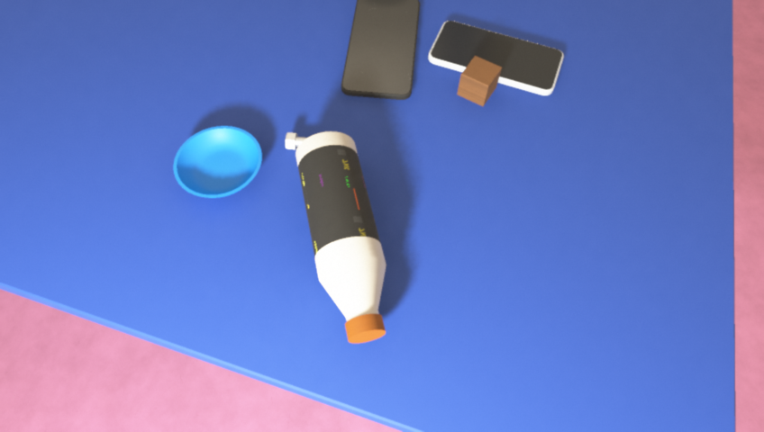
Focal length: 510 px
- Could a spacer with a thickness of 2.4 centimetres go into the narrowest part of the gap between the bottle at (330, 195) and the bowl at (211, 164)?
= yes
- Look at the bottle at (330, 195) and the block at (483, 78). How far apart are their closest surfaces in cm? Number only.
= 13.9
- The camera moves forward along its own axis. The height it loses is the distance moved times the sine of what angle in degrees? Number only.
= 61
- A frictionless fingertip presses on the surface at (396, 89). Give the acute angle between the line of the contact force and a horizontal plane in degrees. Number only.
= 89
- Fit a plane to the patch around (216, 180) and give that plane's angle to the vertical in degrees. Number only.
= 90
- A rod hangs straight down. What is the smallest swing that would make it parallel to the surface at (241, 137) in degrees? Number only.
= 38
